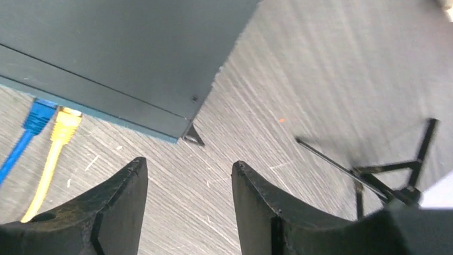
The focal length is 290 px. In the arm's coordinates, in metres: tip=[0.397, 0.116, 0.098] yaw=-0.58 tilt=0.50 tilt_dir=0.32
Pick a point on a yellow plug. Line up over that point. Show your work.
Yellow plug: pixel (67, 121)
Going straight down, the gripper lands at: (168, 129)
Error right in the picture ≈ -0.060 m
Error up in the picture ≈ 0.010 m
Picture right, in the arm's axes = (cos(yaw), sin(yaw)) = (cos(-0.58), sin(-0.58)) = (0.836, -0.548)
Picture up, in the arm's axes = (-sin(yaw), cos(yaw)) = (0.548, 0.836)
Move = error right * picture right + error up * picture up = -0.060 * (0.836, -0.548) + 0.010 * (0.548, 0.836) = (-0.045, 0.041) m
New position = tip + move = (0.397, 0.116) + (-0.045, 0.041) = (0.352, 0.157) m
Length of the move = sqrt((-0.045)^2 + 0.041^2) = 0.061 m
Lined up already (within 0.02 m)? 0.061 >= 0.02, so no
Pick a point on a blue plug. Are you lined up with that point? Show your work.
Blue plug: pixel (39, 115)
Going straight down, the gripper lands at: (168, 129)
Error right in the picture ≈ -0.074 m
Error up in the picture ≈ 0.015 m
Picture right, in the arm's axes = (cos(yaw), sin(yaw)) = (cos(-0.58), sin(-0.58)) = (0.836, -0.548)
Picture up, in the arm's axes = (-sin(yaw), cos(yaw)) = (0.548, 0.836)
Move = error right * picture right + error up * picture up = -0.074 * (0.836, -0.548) + 0.015 * (0.548, 0.836) = (-0.054, 0.053) m
New position = tip + move = (0.397, 0.116) + (-0.054, 0.053) = (0.343, 0.169) m
Length of the move = sqrt((-0.054)^2 + 0.053^2) = 0.076 m
Lined up (within 0.02 m)? 0.076 >= 0.02, so no
